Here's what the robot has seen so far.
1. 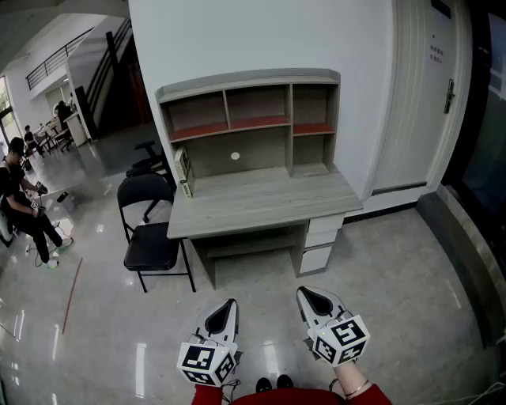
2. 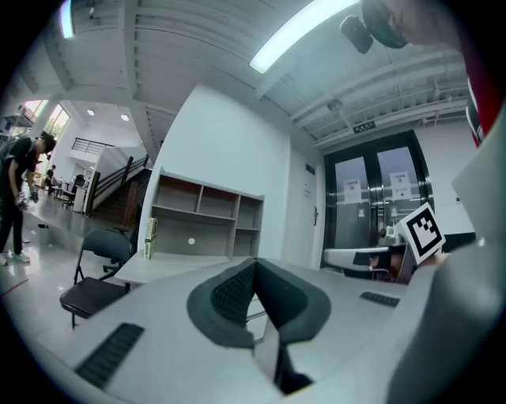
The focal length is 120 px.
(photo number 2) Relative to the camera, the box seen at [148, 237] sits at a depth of 0.5 m.
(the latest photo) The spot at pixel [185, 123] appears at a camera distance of 0.8 m.
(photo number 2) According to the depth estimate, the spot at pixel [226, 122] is 1.0 m from the camera.
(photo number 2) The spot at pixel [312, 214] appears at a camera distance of 1.7 m.
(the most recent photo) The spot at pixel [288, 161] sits 1.4 m from the camera.
